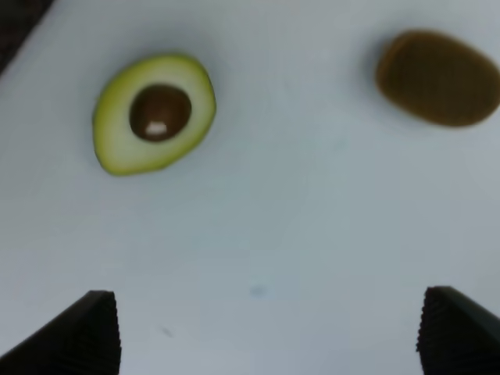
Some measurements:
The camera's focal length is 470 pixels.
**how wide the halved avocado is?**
approx. 74 millimetres

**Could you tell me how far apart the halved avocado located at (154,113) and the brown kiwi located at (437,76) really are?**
approx. 176 millimetres

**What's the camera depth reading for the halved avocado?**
approx. 274 millimetres

